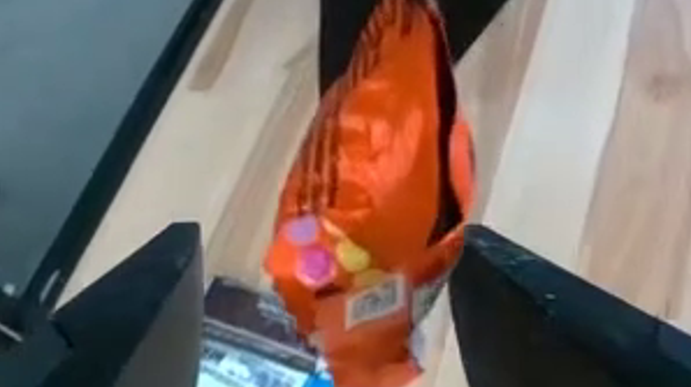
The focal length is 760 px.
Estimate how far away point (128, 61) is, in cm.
163.1
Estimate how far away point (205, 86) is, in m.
0.43
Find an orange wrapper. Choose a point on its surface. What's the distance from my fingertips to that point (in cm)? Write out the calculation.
Where the fingertips would meet: pixel (345, 267), depth ≈ 10.9 cm
Orange wrapper: pixel (379, 188), depth ≈ 10.2 cm
Forward = object depth − fingertip depth = 10.2 − 10.9 = -0.7 cm
Right of the fingertips ≈ 0.4 cm
Down from the fingertips ≈ -1.2 cm
Distance = √(forward² + right² + down²) = √((-0.7)² + 0.4² + (-1.2)²) = 1.4 cm
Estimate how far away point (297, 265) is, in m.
0.10
